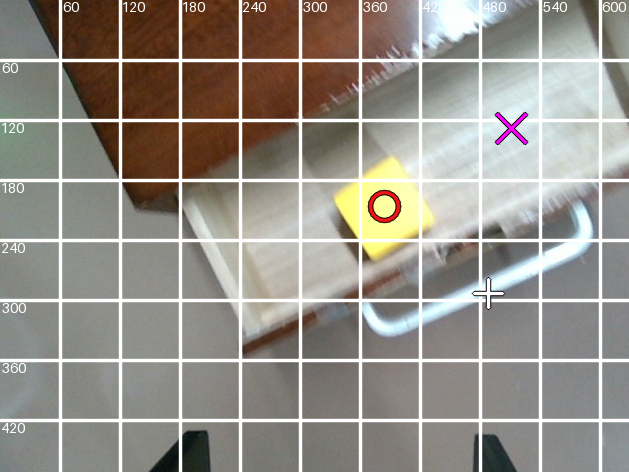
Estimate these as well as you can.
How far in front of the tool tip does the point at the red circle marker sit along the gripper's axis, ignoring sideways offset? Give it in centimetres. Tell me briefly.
13.6 cm more.

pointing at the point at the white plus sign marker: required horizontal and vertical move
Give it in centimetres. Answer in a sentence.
Jog 12.8 cm right and 1.4 cm up.

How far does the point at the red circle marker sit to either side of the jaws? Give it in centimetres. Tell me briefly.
Best guess: 1.8 cm right.

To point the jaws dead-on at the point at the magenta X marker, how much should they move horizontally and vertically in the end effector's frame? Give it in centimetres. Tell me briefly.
Approximately 11.0 cm right and 15.0 cm up.

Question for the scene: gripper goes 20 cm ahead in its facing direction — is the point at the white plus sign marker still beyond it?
yes

